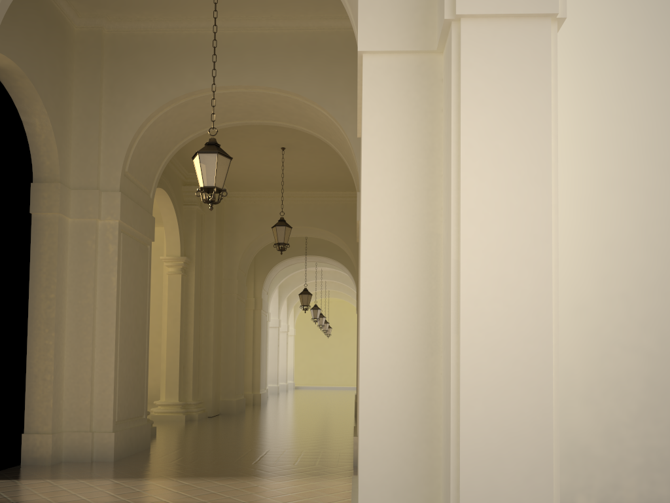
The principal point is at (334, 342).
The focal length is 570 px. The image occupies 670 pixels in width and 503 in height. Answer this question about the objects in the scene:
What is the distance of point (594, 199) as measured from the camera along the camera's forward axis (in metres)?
5.25

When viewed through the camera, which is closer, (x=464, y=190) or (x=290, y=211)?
(x=464, y=190)

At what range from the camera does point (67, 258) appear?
8.48 m

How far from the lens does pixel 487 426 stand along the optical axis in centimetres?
342

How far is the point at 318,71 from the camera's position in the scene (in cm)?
857

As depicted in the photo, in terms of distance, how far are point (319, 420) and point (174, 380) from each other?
3.94 metres

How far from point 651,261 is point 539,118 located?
2447mm

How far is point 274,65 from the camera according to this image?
28.2 feet

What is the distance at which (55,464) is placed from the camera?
8.11 meters

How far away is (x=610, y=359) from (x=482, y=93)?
9.34 ft

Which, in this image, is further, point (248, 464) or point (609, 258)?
point (248, 464)

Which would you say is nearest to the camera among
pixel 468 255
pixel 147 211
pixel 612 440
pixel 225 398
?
pixel 468 255

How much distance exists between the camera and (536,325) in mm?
3438

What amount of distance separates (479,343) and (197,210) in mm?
13396

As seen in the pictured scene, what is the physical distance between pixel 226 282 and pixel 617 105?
1315cm

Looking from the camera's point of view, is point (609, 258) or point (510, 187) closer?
point (510, 187)

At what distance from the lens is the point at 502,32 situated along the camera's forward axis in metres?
3.52

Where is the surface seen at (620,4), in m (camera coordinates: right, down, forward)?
(2.65, -3.14, 5.32)

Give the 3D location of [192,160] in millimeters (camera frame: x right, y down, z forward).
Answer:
(-3615, -4603, 14488)

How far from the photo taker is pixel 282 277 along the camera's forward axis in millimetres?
26868

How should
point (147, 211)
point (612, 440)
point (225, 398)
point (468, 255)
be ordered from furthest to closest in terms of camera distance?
point (225, 398) → point (147, 211) → point (612, 440) → point (468, 255)

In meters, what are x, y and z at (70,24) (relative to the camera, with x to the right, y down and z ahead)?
(-3.92, -4.71, 8.48)

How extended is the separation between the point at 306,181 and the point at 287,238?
3.30 metres
